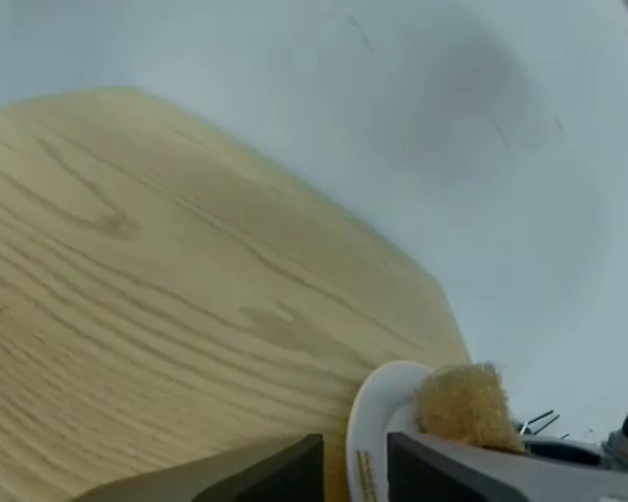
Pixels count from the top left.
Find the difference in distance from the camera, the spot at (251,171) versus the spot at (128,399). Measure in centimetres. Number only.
20

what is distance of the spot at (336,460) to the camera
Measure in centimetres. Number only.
10

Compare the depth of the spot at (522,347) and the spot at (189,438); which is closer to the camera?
spot at (189,438)

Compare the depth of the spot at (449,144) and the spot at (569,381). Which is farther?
spot at (569,381)

